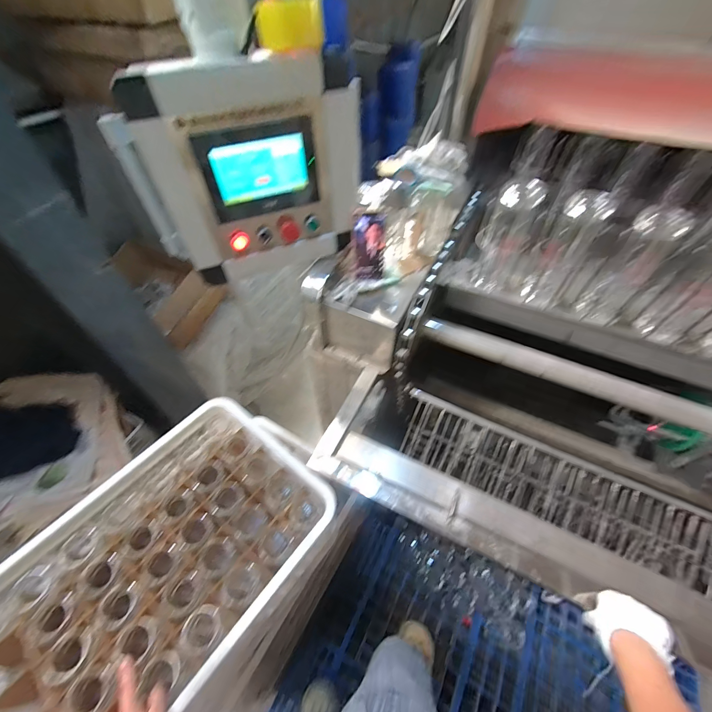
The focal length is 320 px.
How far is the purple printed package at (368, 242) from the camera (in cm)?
75.4
